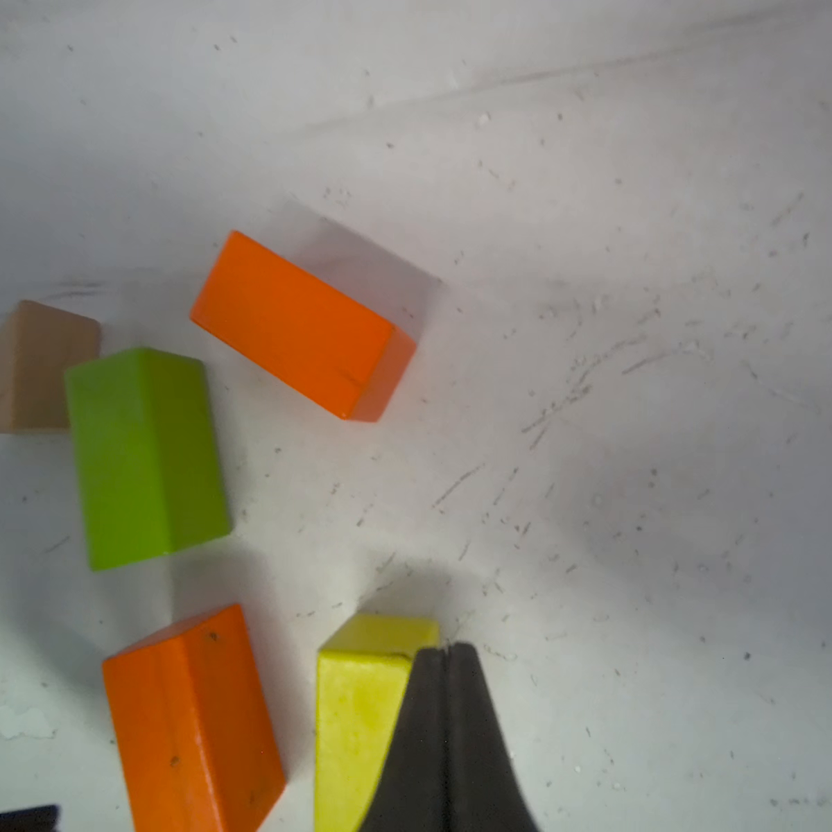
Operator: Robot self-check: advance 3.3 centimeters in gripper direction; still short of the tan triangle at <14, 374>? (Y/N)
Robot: Y.
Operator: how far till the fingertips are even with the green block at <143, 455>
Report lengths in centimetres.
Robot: 5.7 centimeters.
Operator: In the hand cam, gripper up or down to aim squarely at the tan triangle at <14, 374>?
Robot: Up.
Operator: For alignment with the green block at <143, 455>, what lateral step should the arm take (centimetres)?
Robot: Left 9.1 centimeters.
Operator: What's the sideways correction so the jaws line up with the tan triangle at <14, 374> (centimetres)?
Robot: Left 14.2 centimeters.
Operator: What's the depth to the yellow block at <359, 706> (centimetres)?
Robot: 12.4 centimeters.
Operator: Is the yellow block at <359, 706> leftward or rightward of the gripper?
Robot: Left.
